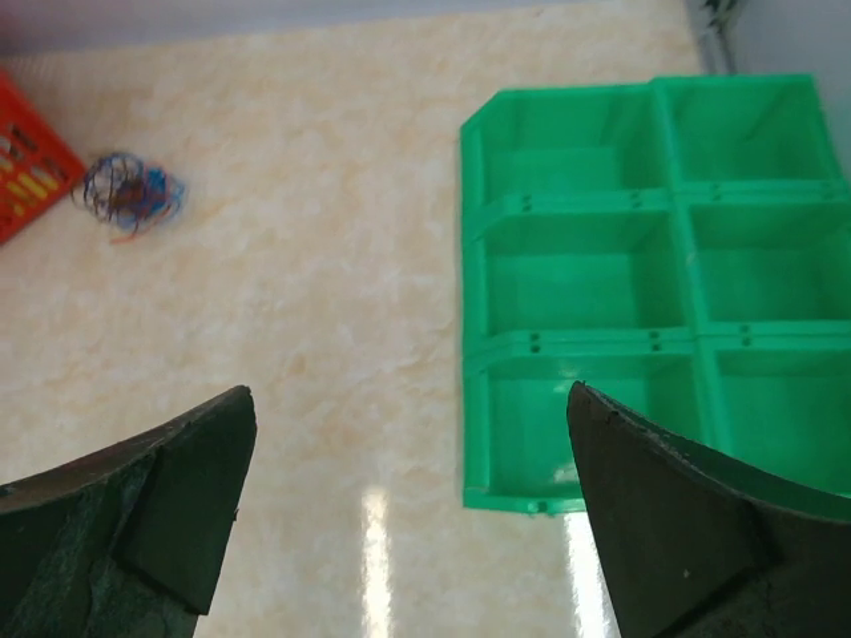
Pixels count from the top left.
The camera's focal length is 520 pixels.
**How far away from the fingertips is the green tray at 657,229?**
Roughly 36.9 cm.

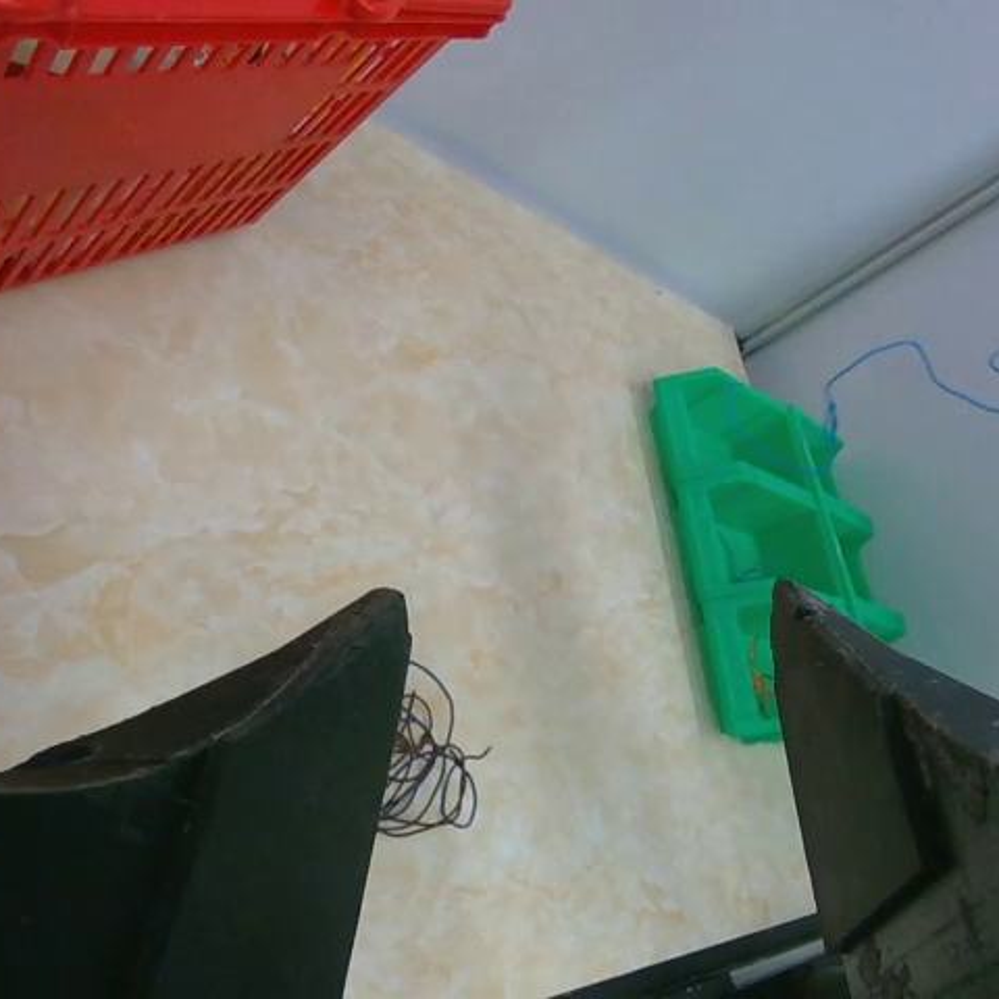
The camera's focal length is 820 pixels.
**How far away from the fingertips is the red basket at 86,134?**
Roughly 31.2 cm.

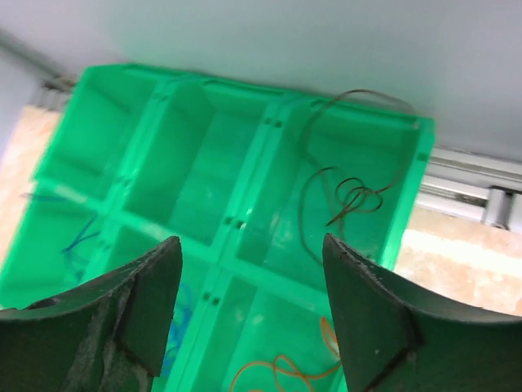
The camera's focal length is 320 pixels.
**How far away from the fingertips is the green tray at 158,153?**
Roughly 20.2 cm.

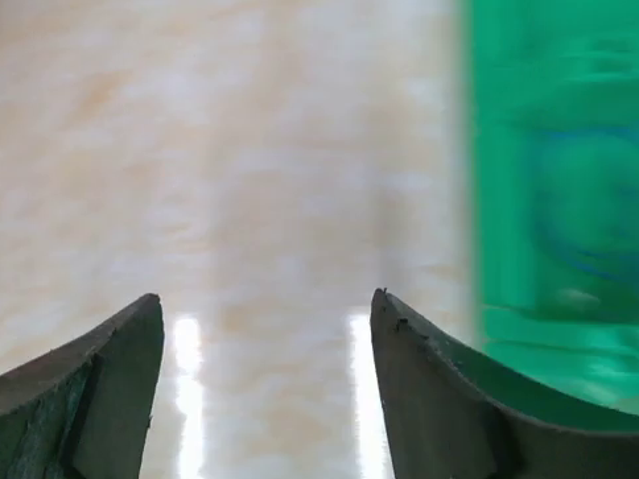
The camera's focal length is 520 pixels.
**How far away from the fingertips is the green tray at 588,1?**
Roughly 27.2 cm.

